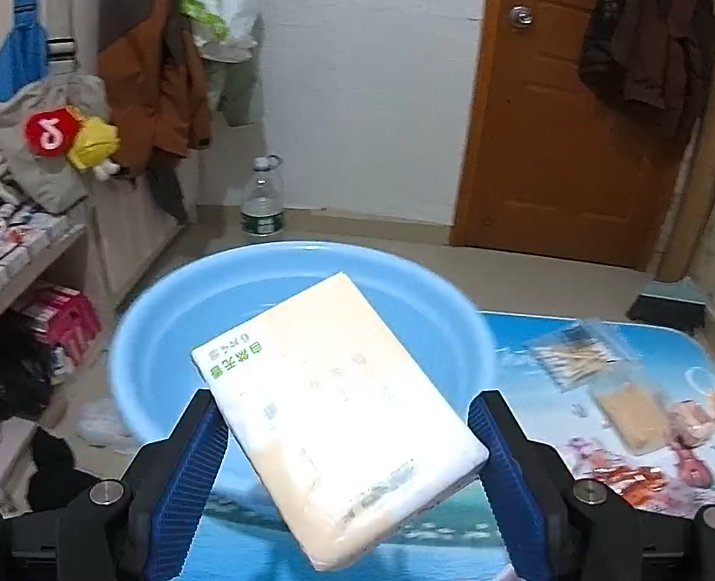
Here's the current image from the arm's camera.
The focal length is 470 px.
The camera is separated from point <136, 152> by one hundred centimetres.
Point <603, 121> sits one hundred forty-nine centimetres from the camera.
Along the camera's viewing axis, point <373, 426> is ten centimetres out.
